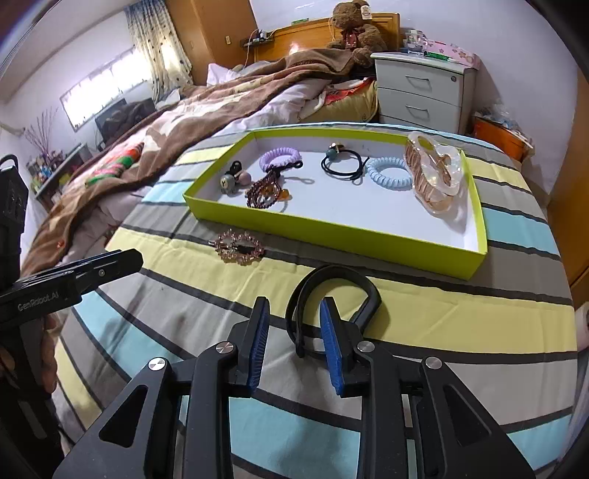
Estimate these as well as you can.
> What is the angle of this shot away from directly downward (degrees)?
41
